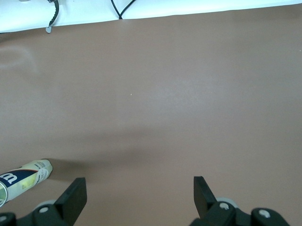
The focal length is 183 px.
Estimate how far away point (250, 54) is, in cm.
62.4
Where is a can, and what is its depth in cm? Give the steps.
Pixel: (24, 177)
Edge pixels: (15, 169), (28, 189)
Size in the image = √((28 − 15)² + (189 − 169)²) = 24 px
Actual size ≈ 6.9 cm
Distance = focal length × actual size ÷ size in the image = 183 × 6.9 ÷ 24 = 52.6 cm
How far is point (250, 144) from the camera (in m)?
0.630
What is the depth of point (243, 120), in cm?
62.9
